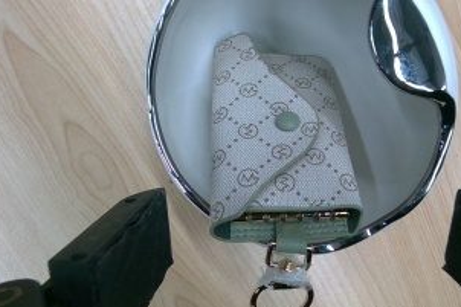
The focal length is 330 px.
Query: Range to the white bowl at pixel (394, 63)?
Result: 11.4 cm.
